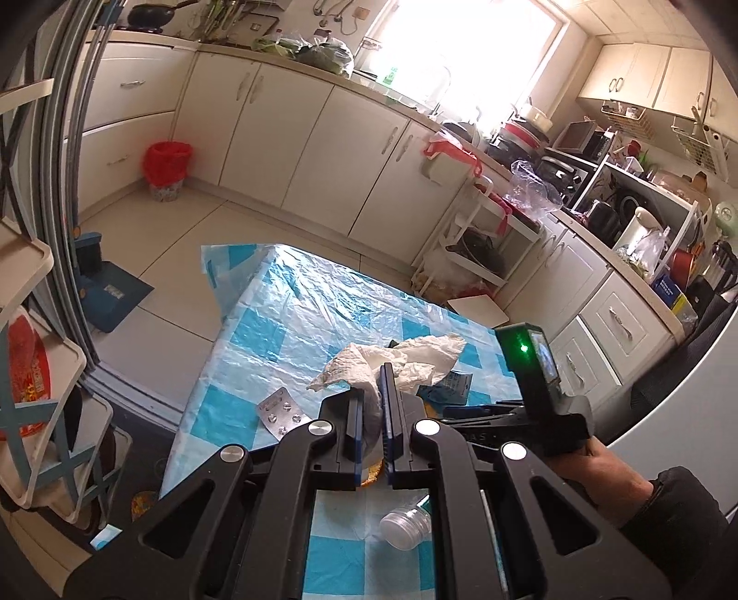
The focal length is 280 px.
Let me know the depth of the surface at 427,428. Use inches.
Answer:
3.0 inches
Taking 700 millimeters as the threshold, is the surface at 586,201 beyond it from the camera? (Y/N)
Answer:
Y
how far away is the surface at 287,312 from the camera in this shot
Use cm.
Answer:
35.3 centimeters
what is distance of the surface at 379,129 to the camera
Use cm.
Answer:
108.9 centimeters
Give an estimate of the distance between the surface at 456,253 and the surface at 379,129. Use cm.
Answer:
64.6 centimeters
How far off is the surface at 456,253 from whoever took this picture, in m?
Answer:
1.182 meters
